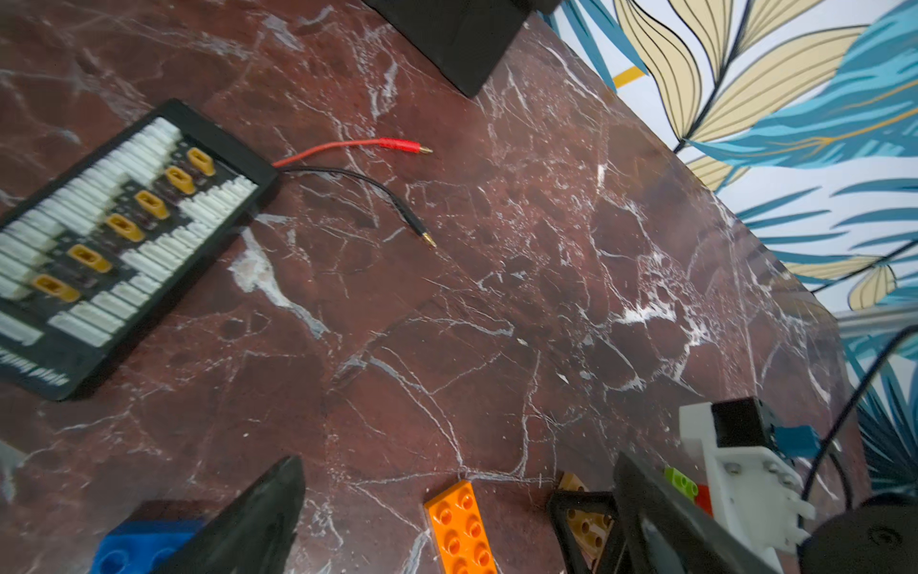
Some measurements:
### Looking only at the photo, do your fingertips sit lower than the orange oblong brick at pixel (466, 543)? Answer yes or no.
no

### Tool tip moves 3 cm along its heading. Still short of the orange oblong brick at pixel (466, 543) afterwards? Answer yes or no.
yes

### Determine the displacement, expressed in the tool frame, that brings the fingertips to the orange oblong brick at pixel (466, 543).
0.6 cm right, then 13.6 cm down, then 4.9 cm forward

